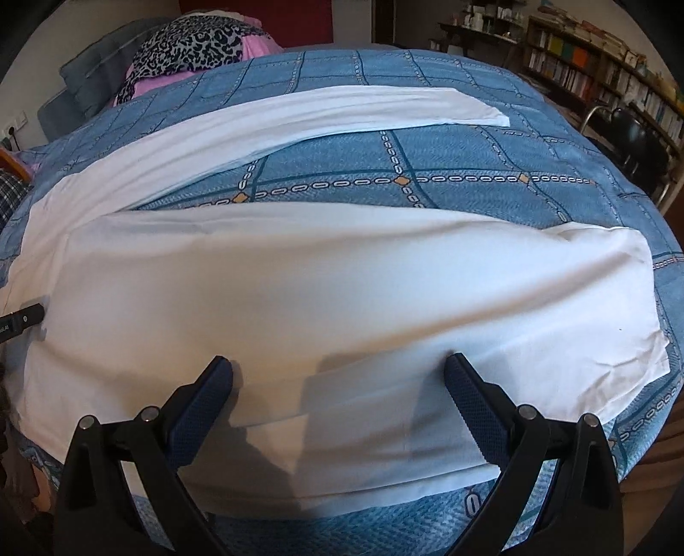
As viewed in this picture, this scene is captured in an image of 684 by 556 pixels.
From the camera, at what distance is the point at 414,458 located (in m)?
0.088

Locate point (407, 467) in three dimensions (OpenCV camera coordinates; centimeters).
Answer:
(2.8, 7.6, 8.5)

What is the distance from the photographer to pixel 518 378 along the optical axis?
97 millimetres

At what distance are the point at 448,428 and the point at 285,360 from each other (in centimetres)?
7.7

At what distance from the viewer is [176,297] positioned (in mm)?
121

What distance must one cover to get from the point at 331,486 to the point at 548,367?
115mm

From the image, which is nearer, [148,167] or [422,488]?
[422,488]

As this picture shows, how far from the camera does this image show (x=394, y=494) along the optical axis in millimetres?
78

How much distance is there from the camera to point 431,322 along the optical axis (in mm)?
108

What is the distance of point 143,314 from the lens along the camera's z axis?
11.6 cm

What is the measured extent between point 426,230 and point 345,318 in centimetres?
6.4

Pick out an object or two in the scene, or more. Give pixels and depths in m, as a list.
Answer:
- white pants (325, 300): 0.113 m
- bedspread (428, 171): 0.203 m

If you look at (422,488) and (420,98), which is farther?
(420,98)

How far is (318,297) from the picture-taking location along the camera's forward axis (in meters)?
0.114

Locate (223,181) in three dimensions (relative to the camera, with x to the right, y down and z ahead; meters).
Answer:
(-0.104, -0.091, 0.210)

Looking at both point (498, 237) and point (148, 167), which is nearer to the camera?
point (498, 237)

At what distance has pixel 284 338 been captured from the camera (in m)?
0.107

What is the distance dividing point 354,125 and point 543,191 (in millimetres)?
209
